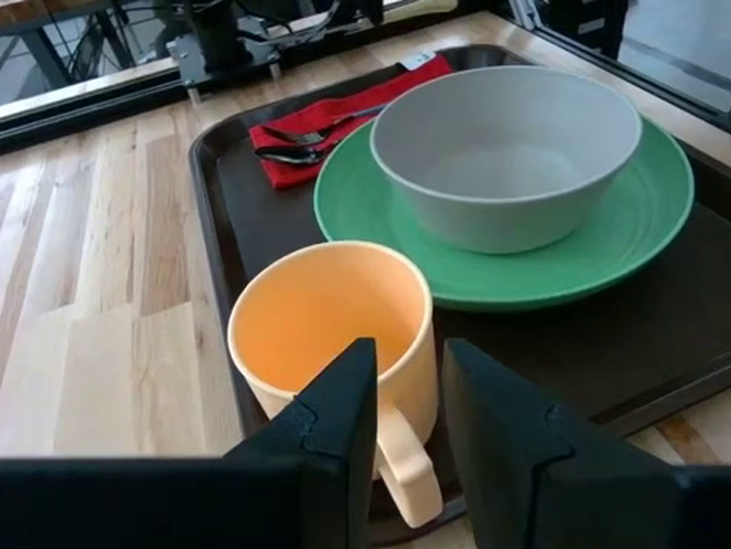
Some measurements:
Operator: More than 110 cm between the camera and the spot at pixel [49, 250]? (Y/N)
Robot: N
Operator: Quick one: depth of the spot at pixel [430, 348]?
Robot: 20.0 cm
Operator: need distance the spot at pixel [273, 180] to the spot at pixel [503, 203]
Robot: 24.0 cm
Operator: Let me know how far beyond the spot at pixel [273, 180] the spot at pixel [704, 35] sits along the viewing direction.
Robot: 203.4 cm
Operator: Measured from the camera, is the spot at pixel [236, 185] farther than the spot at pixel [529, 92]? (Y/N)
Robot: Y
